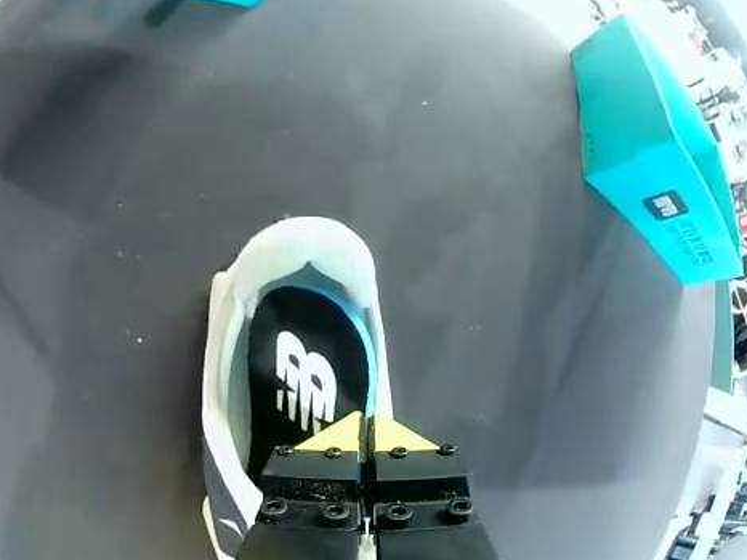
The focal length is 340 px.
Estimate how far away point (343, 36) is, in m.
0.254
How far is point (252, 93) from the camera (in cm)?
22.2
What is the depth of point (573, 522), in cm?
27.5
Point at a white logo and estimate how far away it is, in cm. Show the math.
Position in the image: (306, 376)
Opposite edges: (282, 381), (335, 381)
Apparent size = 335 - 282 = 53 px
Real size ≈ 2.2 cm
Depth = focal length * real size / apparent size = 340 * 2.2 / 53 = 14.1 cm
